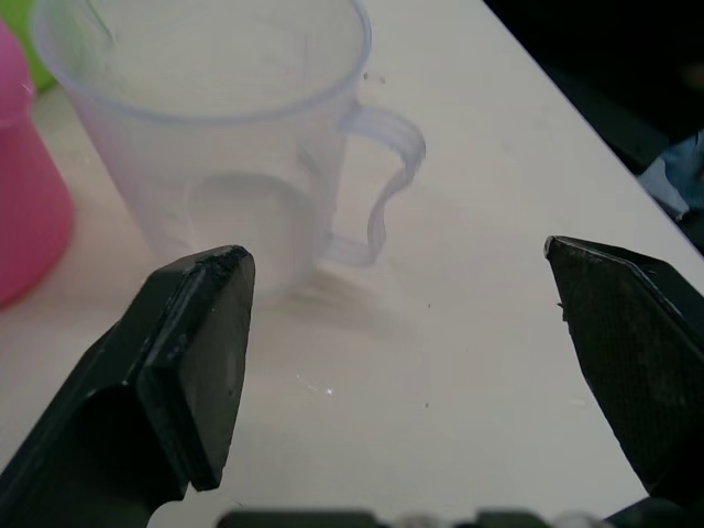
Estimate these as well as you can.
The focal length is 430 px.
[request] Roughly how far is pixel (x=234, y=350) from pixel (x=320, y=428) in the actual scene?
[reply] Around 0.085 m.
[request] I'm trying to figure out how much farther back pixel (x=320, y=428) is than pixel (x=234, y=350). Any idea?
[reply] Around 0.073 m.
[request] For my depth test, please say which of pixel (x=558, y=121) and pixel (x=211, y=442) is the farther object.
[reply] Pixel (x=558, y=121).
